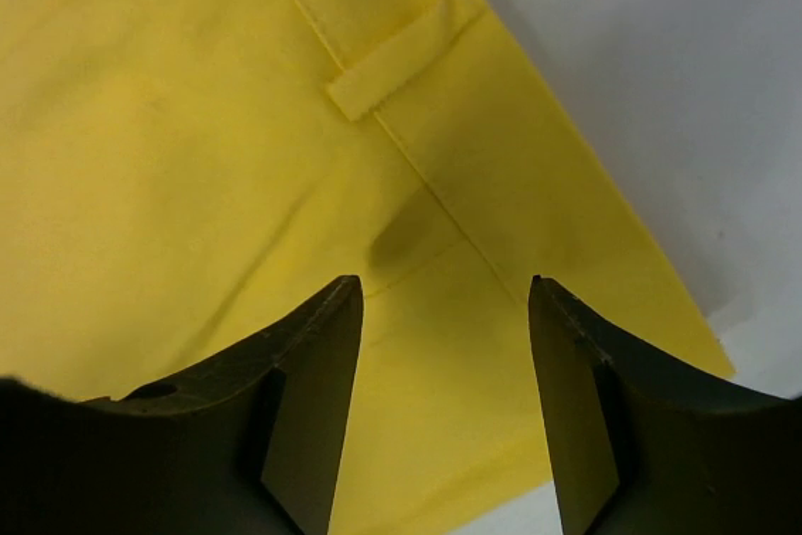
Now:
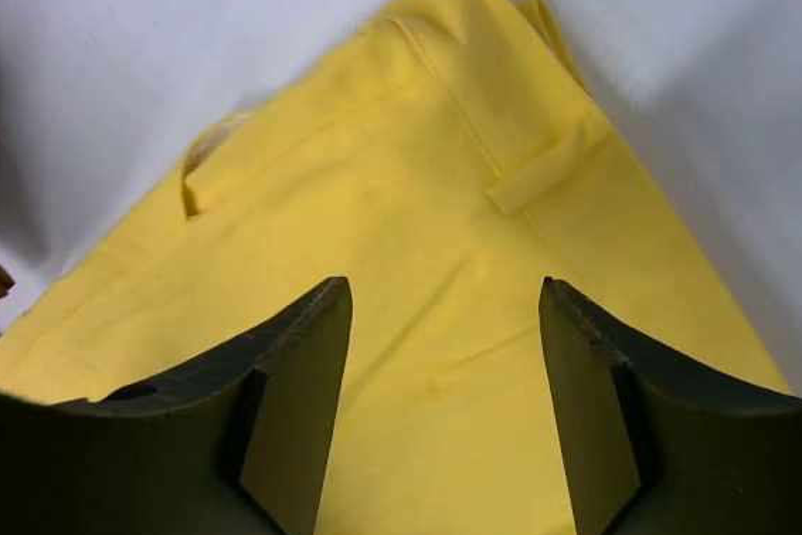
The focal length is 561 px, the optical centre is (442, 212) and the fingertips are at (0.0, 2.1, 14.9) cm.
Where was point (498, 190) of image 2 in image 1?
[341, 86]
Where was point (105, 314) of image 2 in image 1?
out of view
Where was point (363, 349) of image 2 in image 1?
[190, 313]
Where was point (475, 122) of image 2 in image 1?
out of view
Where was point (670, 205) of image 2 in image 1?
[556, 100]
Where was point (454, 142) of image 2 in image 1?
[272, 15]
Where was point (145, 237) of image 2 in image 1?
out of view
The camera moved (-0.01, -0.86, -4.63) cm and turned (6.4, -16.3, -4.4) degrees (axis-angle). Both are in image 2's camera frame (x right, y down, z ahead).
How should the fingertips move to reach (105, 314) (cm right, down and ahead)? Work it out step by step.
Match in image 1: out of view, so can't triangulate
Estimated depth: about 30.8 cm
Right of the camera: about -18.8 cm
Down from the camera: about 5.7 cm
From the fingertips = (right, down, depth) - fingertips = (-18.8, 5.7, 30.8) - (0.0, 2.1, 14.9) = (-18.8, 3.6, 15.9) cm
Between the fingers? no
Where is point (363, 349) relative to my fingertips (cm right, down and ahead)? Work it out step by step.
Match in image 1: (190, 313)
Lens distortion: small, but the shift is too small to rely on once the turn is undone
Estimated depth: about 25.6 cm
Right of the camera = (x - centre x) * depth / focal length = (363 - 442) * 25.6 / 561 = -3.6 cm
Down from the camera = (y - centre y) * depth / focal length = (349 - 212) * 25.6 / 561 = 6.3 cm
From the fingertips = (right, down, depth) - fingertips = (-3.6, 6.3, 25.6) - (0.0, 2.1, 14.9) = (-3.6, 4.2, 10.7) cm
Between the fingers? no
